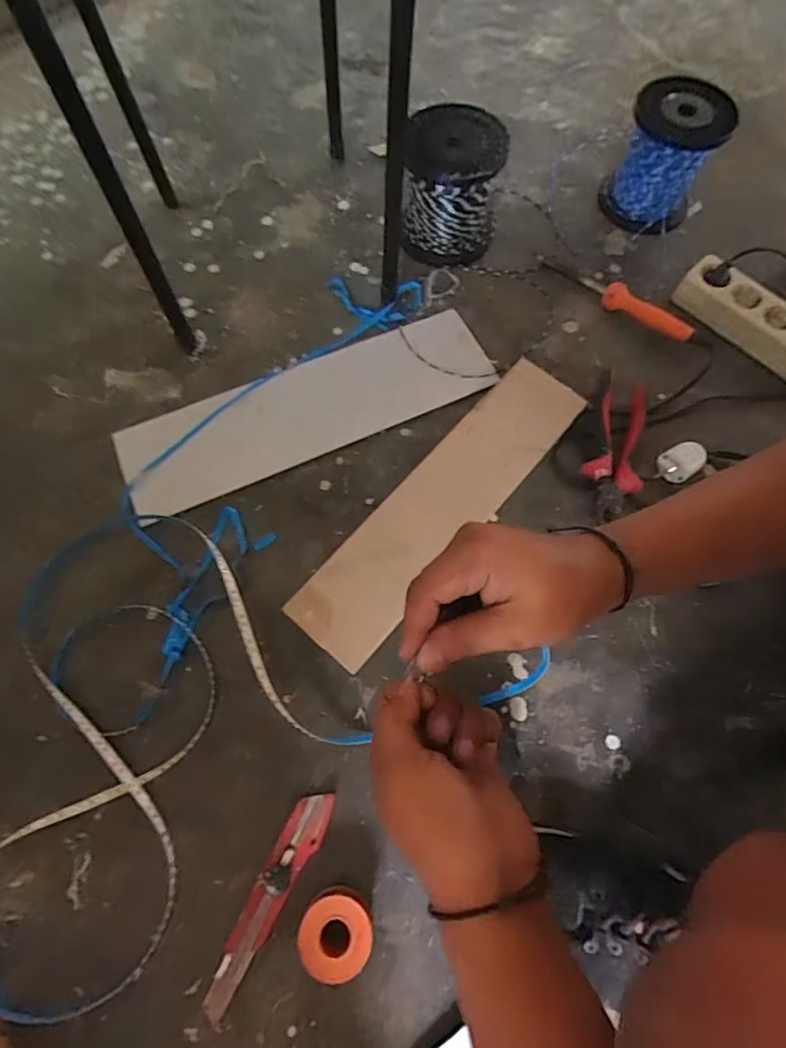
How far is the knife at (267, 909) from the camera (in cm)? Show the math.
Edges: (328, 792), (210, 1025)
Actual size across the view ≈ 21.6 cm
Size in pixels = √((328 - 210)² + (1025 - 792)²) = 261 px
Focal length ≈ 530 px
Distance = focal length × actual size / size in pixels = 530 × 21.6 / 261 = 43.9 cm
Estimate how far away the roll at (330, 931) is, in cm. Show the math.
Edges: (335, 888), (335, 986)
Actual size across the view ≈ 7.9 cm
Size in pixels = 986 - 888 = 98 px
Distance = focal length × actual size / size in pixels = 530 × 7.9 / 98 = 42.7 cm
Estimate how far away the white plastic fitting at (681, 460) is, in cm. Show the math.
Edges: (655, 463), (707, 463)
Actual size across the view ≈ 5.6 cm
Size in pixels = 707 - 655 = 52 px
Distance = focal length × actual size / size in pixels = 530 × 5.6 / 52 = 57.1 cm
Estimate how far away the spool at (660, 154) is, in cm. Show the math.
Edges: (702, 79), (626, 230)
Actual size across the view ≈ 21.8 cm
Size in pixels = √((702 - 626)² + (230 - 79)²) = 169 px
Distance = focal length × actual size / size in pixels = 530 × 21.8 / 169 = 68.4 cm
